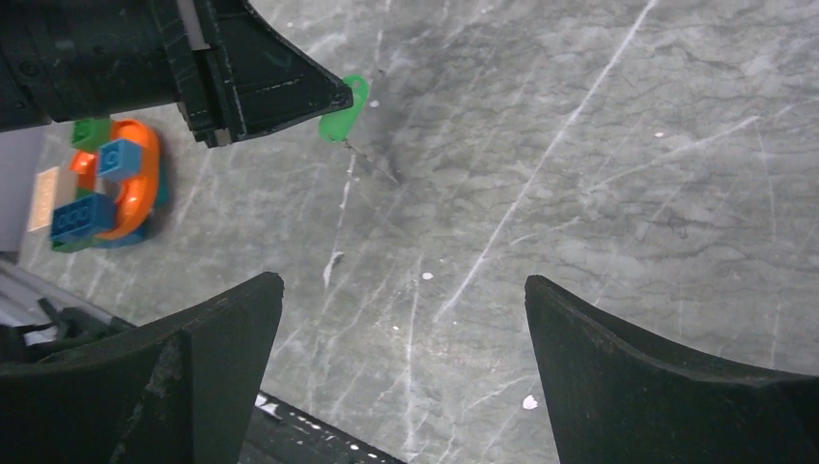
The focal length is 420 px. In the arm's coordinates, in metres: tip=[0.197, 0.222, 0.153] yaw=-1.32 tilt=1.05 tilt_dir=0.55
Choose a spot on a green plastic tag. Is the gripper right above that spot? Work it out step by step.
Green plastic tag: at (336, 123)
Going straight down, the gripper lands at: (507, 279)
Error right in the picture ≈ -0.098 m
Error up in the picture ≈ 0.104 m
Picture right, in the arm's axes = (cos(yaw), sin(yaw)) = (cos(-1.32), sin(-1.32)) = (0.248, -0.969)
Picture up, in the arm's axes = (-sin(yaw), cos(yaw)) = (0.969, 0.248)
Move = error right × picture right + error up × picture up = -0.098 × (0.248, -0.969) + 0.104 × (0.969, 0.248) = (0.076, 0.121) m
Target = tip + move = (0.197, 0.222) + (0.076, 0.121) = (0.273, 0.343) m
Distance to move = √(0.076² + 0.121²) = 0.143 m
Lined up (within 0.02 m)? 0.143 ≥ 0.02, so no
